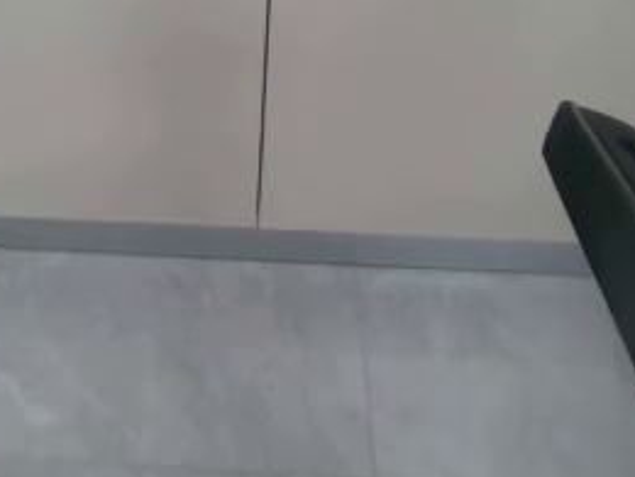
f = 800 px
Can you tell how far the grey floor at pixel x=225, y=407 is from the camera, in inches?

33.7 inches

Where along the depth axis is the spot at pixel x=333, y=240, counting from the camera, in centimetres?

98.1 centimetres

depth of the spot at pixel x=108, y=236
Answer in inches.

37.8 inches

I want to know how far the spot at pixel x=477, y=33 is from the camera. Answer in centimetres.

69.8 centimetres

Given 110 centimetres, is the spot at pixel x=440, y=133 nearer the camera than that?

yes

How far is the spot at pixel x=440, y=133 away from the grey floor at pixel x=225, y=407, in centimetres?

36.4 centimetres

